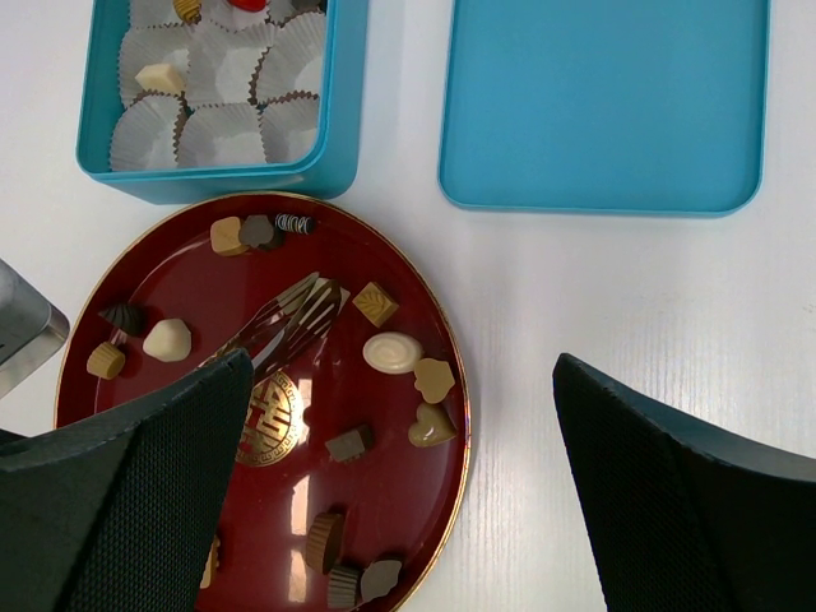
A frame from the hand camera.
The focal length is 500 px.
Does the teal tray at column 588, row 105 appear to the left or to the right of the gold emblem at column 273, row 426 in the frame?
Right.

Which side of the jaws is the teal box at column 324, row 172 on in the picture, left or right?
Left.

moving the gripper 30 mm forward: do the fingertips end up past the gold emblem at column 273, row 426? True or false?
False.

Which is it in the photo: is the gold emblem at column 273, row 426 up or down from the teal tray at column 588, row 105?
Down.

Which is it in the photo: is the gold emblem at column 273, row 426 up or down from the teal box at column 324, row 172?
Down.

